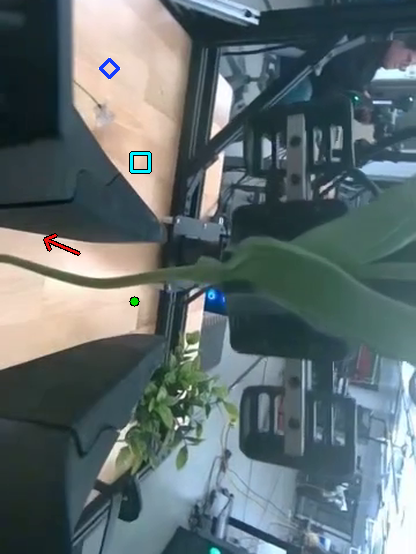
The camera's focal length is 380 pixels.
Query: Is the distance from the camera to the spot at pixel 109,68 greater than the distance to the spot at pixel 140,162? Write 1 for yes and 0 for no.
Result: 0
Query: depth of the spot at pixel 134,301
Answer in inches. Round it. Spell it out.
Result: twenty-two inches
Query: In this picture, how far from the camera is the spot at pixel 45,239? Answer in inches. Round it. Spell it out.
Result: fifteen inches
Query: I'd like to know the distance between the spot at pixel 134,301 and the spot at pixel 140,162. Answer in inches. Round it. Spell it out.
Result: eight inches
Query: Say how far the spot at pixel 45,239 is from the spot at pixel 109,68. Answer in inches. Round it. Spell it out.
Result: eight inches
